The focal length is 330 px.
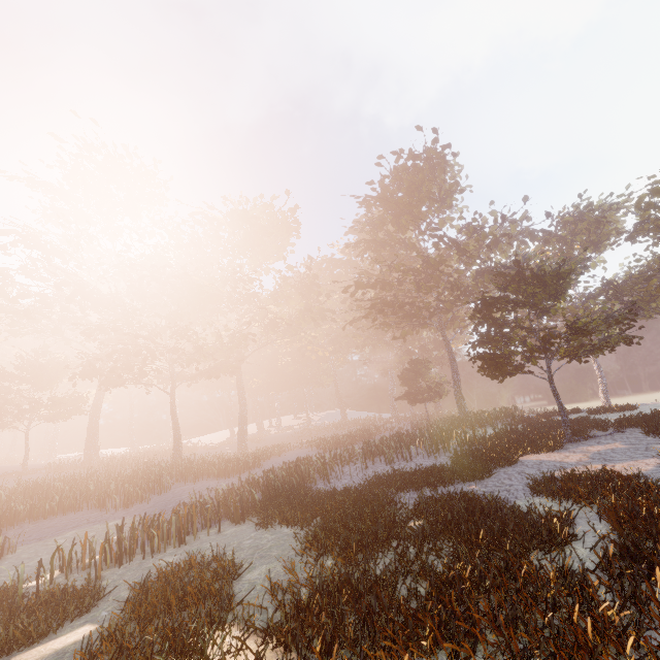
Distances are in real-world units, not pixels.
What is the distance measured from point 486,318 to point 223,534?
14893 millimetres

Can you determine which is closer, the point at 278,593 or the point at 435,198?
the point at 278,593

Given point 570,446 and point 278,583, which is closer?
point 278,583

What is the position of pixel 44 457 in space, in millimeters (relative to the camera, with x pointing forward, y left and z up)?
(58188, 50278, -22457)

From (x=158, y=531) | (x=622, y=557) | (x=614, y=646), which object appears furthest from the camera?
(x=158, y=531)

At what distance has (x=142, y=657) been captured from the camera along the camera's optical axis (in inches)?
186

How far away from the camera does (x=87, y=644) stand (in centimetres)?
550

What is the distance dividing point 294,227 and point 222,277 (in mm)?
17247

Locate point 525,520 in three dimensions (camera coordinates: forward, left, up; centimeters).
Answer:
(698, -413, -402)

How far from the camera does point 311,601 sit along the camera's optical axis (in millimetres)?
5484

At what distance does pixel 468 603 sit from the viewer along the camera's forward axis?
4.58 meters

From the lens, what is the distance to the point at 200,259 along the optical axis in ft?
132

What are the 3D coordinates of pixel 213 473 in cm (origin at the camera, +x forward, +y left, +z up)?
(2766, 972, -1206)

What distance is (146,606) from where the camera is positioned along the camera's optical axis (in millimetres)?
6598

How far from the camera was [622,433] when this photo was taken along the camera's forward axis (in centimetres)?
1466

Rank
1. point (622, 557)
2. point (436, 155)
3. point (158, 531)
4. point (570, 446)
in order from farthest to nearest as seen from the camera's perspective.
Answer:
point (436, 155) → point (570, 446) → point (158, 531) → point (622, 557)

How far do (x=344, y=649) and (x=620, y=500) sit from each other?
7077mm

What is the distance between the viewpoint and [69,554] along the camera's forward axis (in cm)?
998

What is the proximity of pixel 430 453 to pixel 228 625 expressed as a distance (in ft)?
49.0

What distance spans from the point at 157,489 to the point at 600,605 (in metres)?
26.4

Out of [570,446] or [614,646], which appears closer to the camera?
[614,646]

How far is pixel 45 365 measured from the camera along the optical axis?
126ft

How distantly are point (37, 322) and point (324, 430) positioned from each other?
135ft
